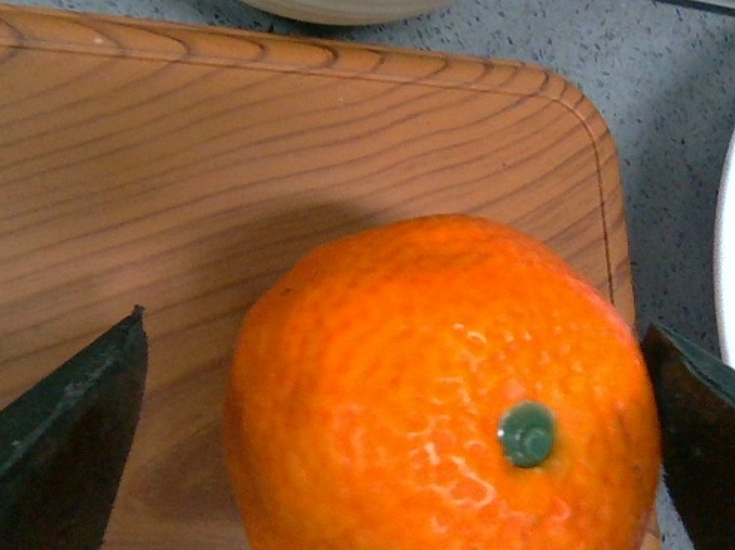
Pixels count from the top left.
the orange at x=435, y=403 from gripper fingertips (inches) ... 1
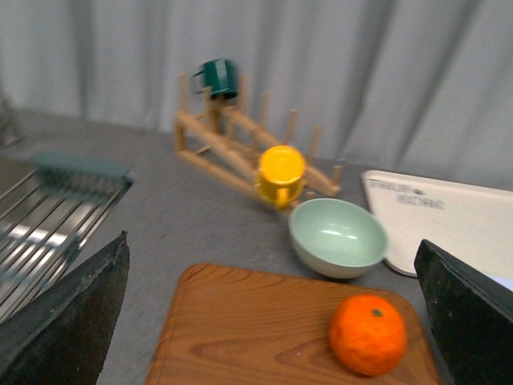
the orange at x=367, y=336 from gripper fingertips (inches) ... 12
